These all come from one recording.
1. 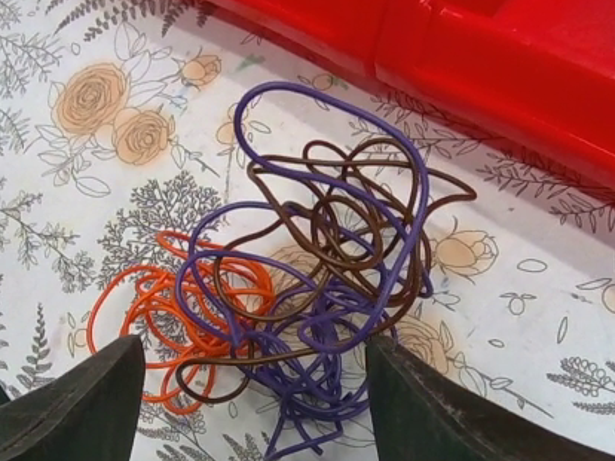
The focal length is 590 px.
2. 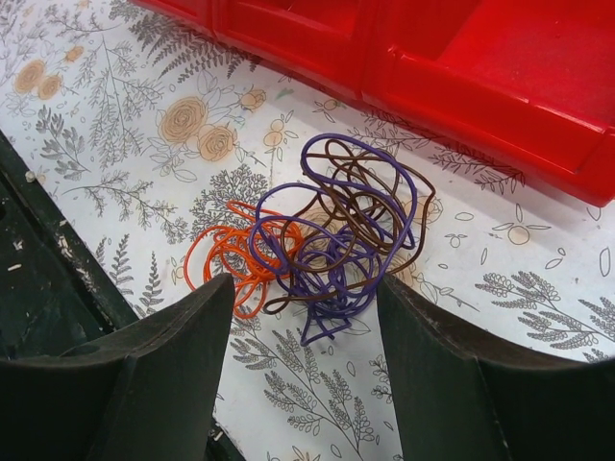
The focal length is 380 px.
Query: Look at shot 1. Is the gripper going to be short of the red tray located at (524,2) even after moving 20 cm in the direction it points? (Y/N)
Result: N
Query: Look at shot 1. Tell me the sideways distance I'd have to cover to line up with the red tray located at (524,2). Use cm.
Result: right 9.7 cm
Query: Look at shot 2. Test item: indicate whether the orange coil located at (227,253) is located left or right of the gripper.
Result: left
